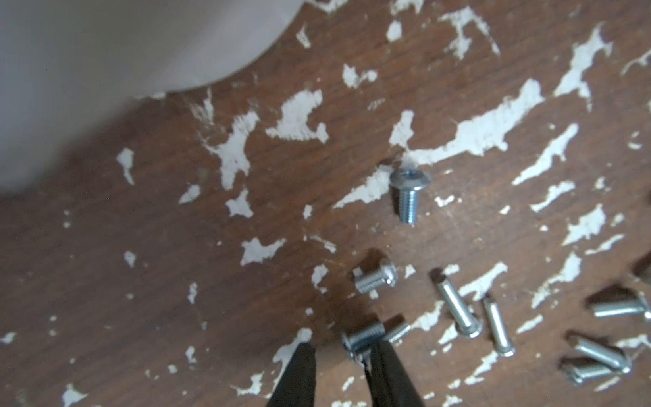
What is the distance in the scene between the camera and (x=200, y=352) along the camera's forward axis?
0.098 metres

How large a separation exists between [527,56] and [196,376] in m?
0.146

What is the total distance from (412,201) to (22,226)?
0.113 metres

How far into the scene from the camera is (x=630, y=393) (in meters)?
0.116

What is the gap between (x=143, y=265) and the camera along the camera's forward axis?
87 millimetres

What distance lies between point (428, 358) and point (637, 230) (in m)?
0.087

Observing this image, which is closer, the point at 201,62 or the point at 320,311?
the point at 201,62

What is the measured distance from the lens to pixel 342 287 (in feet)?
0.302

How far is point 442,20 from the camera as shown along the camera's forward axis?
68 mm

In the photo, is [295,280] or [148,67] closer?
[148,67]

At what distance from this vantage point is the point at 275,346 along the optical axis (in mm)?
98

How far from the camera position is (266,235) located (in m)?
0.085

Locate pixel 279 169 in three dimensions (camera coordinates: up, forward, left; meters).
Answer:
(0.009, 0.079, 0.013)

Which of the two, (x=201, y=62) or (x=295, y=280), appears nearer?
(x=201, y=62)

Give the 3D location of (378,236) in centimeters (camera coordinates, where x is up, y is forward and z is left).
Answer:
(-1.0, 8.7, -1.7)

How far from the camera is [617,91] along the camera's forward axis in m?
0.075

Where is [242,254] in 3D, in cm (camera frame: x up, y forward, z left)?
(-1.5, 8.7, 2.6)

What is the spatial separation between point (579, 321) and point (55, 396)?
200 mm

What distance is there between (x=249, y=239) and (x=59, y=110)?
0.056 meters

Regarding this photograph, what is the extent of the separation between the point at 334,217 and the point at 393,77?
0.136ft

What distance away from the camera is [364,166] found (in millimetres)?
79
